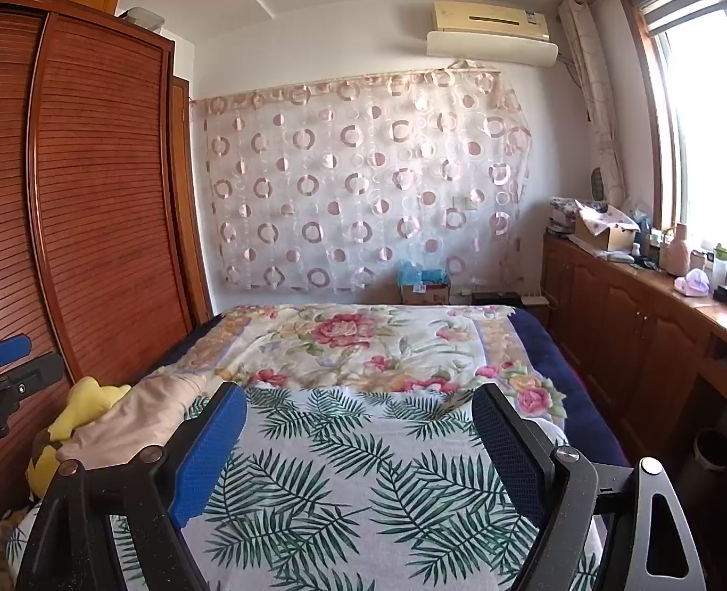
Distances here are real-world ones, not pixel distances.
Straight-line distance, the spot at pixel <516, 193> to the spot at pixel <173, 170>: 194.7 cm.
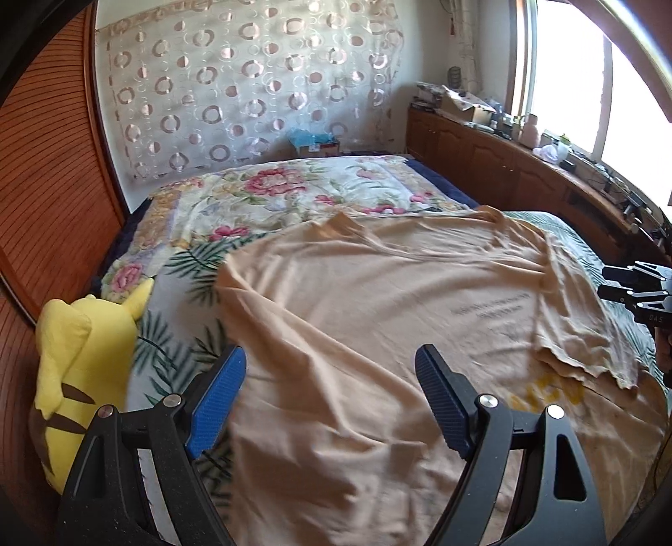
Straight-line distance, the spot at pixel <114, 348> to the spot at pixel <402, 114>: 233.5 cm.
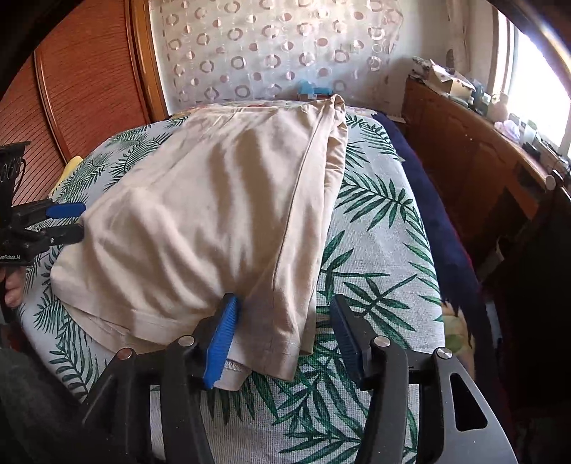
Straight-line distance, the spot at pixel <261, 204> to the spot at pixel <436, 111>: 171.0 cm.
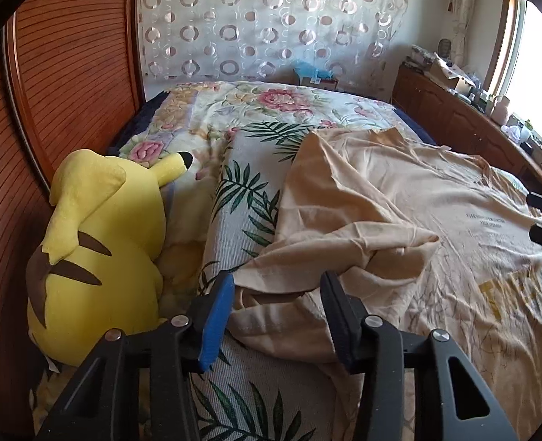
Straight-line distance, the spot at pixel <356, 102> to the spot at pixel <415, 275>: 131.1 cm.
